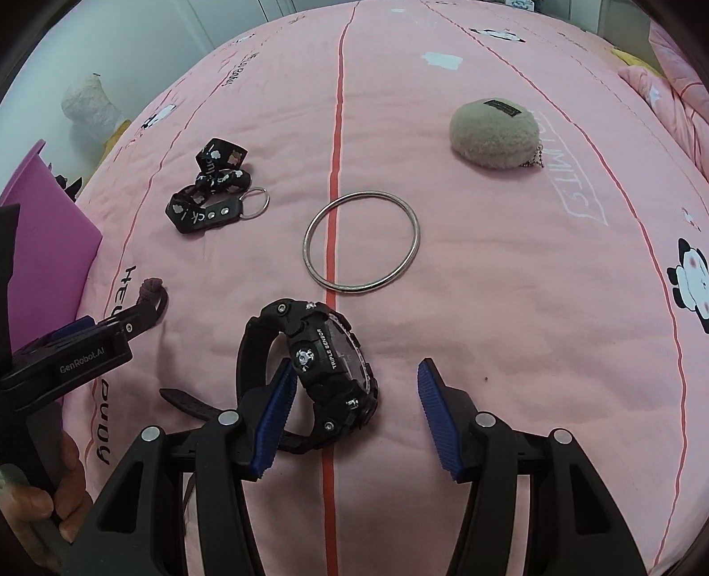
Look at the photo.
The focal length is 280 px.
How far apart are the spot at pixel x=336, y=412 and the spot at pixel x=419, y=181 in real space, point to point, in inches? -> I'd say 6.0 inches.
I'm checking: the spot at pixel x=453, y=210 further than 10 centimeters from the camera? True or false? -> true
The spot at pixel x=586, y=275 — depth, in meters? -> Close to 0.123 meters.
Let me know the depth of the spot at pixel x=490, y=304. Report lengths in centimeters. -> Looks like 13.1 centimeters.
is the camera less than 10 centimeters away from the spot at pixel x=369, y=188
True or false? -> false
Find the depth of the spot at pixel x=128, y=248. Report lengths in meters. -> The spot at pixel x=128, y=248 sits about 0.224 meters away.
